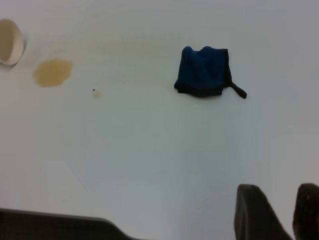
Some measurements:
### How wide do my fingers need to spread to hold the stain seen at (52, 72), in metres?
approximately 0.076 metres

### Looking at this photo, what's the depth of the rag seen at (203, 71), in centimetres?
approximately 59.7 centimetres

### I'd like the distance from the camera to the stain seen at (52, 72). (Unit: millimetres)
approximately 627 millimetres

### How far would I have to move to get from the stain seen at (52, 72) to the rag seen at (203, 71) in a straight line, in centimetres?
approximately 30.8 centimetres

